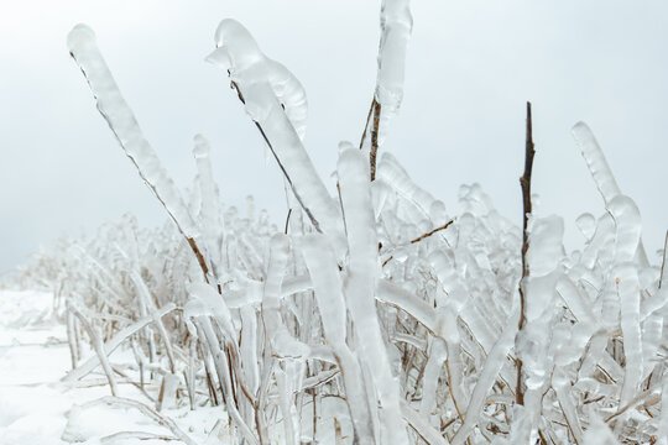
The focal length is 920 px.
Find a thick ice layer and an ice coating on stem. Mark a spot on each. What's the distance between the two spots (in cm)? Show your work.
Thick ice layer: pixel (126, 126), depth ≈ 112.8 cm
Ice coating on stem: pixel (275, 118), depth ≈ 95.5 cm
Gap across the image ≈ 19.3 cm
Depth gap = 112.8 - 95.5 = 17.3 cm
Total distance = sqrt(gap across the image^2 + depth gap^2) = sqrt(19.3^2 + 17.3^2) = 25.9 cm
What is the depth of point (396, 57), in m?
1.066
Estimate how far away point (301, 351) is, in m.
1.027
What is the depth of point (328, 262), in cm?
92.2
